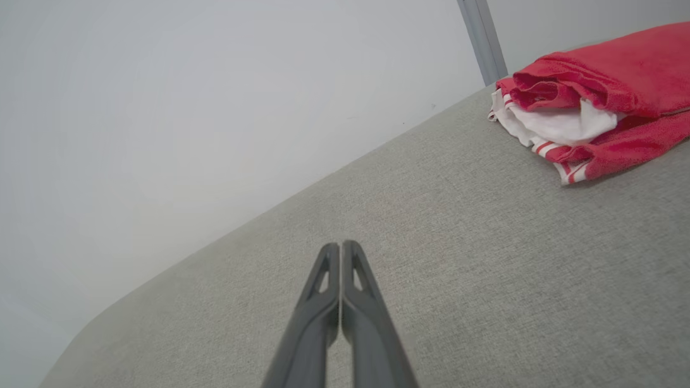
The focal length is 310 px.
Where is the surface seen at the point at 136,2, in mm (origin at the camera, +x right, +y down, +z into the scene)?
(-338, -312, 485)

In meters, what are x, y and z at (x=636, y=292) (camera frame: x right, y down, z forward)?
(0.149, 0.051, 0.158)

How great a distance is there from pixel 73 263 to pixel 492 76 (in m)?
0.96

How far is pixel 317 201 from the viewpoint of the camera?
40.0 centimetres

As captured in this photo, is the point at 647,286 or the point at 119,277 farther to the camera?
the point at 119,277

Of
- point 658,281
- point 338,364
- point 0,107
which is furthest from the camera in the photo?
point 0,107

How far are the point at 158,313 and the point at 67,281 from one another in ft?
1.48

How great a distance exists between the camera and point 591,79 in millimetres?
223

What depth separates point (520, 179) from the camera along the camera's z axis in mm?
251

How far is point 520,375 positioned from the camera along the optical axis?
15.9 cm

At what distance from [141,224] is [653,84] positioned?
799 millimetres

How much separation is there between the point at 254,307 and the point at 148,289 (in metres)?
0.32

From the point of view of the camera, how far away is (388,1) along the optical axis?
53.8 cm

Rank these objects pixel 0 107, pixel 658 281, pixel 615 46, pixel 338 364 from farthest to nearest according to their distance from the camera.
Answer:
pixel 0 107, pixel 615 46, pixel 338 364, pixel 658 281

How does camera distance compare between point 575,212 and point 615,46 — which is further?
point 615,46

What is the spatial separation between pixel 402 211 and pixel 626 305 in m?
0.17

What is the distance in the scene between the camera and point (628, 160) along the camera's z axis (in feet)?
0.66

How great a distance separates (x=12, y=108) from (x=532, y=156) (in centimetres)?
79.9

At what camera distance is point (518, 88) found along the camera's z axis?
11.11 inches

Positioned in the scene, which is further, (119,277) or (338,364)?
(119,277)

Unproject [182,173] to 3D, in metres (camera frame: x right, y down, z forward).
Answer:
(-0.333, -0.042, 0.625)

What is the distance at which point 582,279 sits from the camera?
175 millimetres

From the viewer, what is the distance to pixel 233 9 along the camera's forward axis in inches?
20.20
